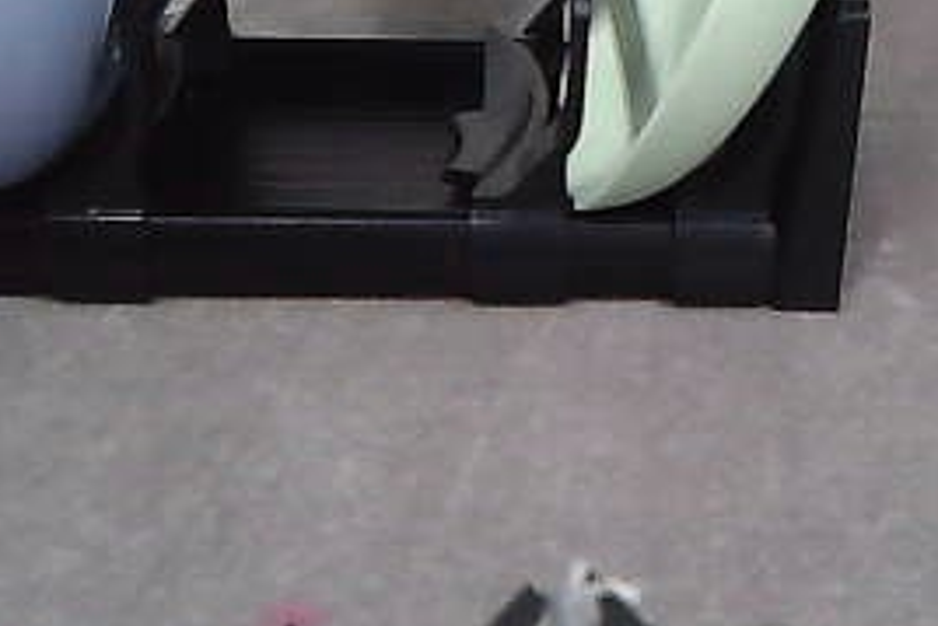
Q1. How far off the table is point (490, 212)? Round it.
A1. Its height is 0.02 metres.

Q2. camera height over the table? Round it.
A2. The camera is at 0.21 metres.

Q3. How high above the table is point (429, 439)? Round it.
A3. Its height is 0.00 metres.

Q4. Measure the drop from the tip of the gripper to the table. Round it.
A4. The drop is 0.11 metres.

